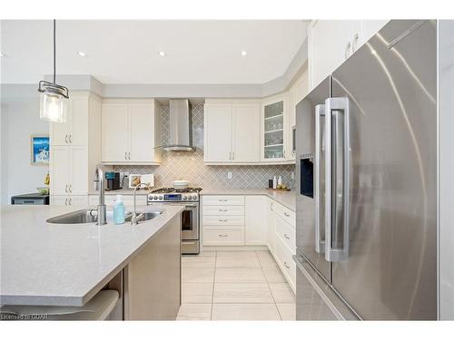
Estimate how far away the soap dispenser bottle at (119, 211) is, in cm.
142.0
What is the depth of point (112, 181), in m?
3.71
